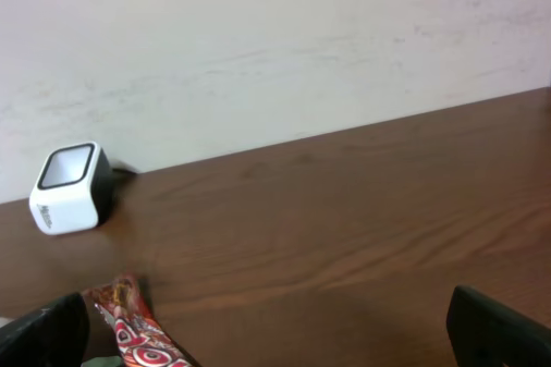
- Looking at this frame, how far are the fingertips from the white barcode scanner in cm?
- 44 cm
